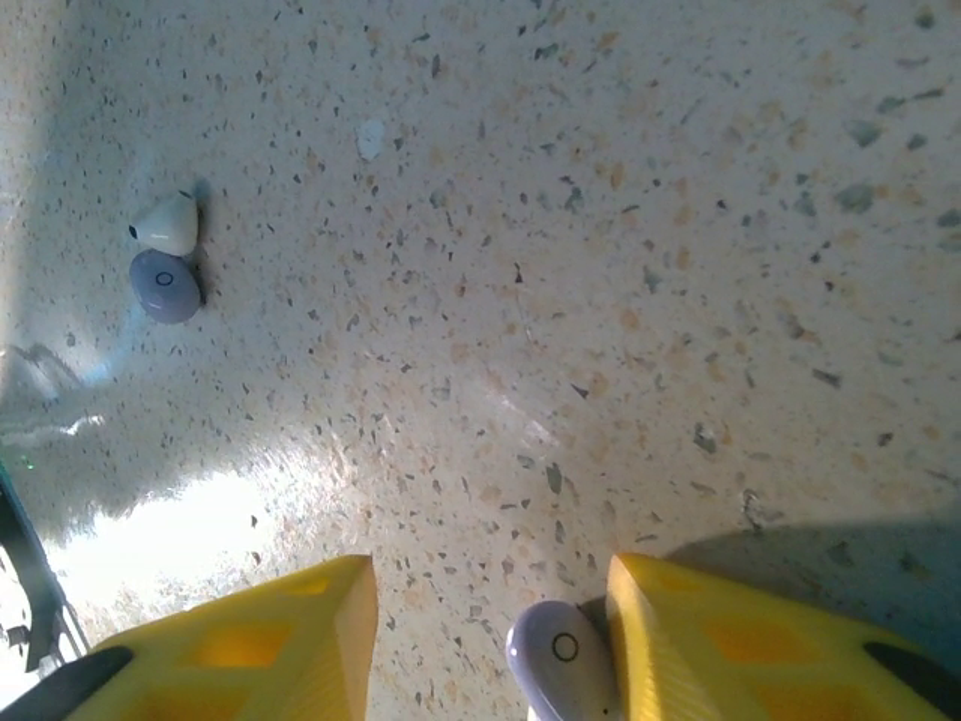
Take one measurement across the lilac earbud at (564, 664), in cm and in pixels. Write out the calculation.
Real size: about 1.5 cm
Opposite edges: (514, 675), (610, 655)
Size in the image = sqrt((610 - 514)^2 + (675 - 655)^2) = 98 px
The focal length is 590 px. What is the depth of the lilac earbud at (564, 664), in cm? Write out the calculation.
Distance = focal length * real size / size in the image = 590 * 1.5 / 98 = 9.0 cm
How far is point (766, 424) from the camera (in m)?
0.077
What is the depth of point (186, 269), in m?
0.156
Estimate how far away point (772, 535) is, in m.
0.078
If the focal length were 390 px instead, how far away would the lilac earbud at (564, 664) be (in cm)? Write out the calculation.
Distance = focal length * real size / size in the image = 390 * 1.5 / 98 = 6.0 cm
